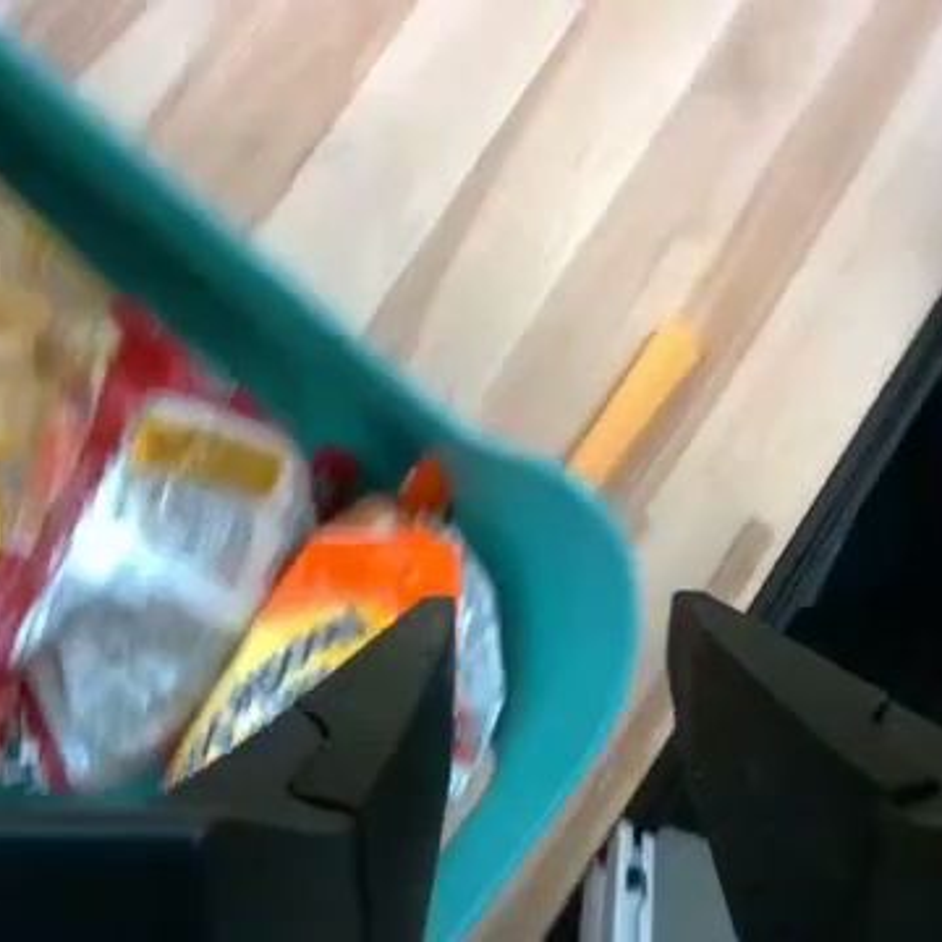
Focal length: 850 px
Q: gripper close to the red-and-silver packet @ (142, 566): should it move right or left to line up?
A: left
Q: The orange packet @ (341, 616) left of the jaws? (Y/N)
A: Y
